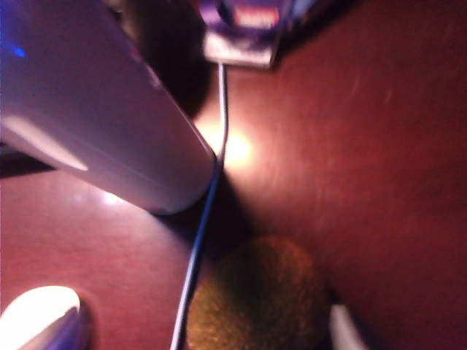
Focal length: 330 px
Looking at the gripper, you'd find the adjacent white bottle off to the left in this shot.
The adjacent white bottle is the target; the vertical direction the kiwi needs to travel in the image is up.
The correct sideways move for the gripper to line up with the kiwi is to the right.
